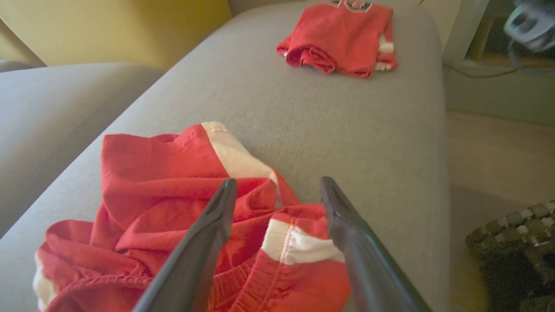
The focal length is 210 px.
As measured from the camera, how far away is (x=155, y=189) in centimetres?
16.7

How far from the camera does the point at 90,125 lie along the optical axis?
486 mm

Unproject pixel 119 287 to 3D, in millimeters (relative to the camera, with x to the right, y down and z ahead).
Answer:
(-101, 78, 130)

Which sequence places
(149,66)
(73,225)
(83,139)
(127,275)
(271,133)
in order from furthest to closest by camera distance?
1. (149,66)
2. (83,139)
3. (271,133)
4. (73,225)
5. (127,275)

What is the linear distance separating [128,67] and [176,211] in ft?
2.293

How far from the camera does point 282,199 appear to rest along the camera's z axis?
168 mm

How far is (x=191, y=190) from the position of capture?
0.562ft

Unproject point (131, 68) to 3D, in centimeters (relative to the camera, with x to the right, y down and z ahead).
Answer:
(-45.0, -29.7, 63.6)

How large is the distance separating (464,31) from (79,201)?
92.6 centimetres

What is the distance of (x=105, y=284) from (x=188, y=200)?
0.075m

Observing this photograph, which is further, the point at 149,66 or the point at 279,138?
the point at 149,66

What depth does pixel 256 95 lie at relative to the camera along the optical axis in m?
0.301

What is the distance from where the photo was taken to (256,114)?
0.277 metres

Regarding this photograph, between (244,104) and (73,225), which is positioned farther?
(244,104)

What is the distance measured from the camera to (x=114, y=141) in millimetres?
183

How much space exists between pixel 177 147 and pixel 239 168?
0.070 metres

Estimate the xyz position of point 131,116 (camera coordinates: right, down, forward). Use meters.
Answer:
(-0.239, -0.079, 0.341)

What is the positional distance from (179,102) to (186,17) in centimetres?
42.6

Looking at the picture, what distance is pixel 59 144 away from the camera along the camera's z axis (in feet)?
1.435

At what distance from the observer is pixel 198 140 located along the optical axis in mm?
203

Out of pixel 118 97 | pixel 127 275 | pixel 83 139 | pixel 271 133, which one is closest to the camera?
pixel 127 275

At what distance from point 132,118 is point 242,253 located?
0.316 m

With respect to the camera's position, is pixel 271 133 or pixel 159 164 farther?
pixel 271 133
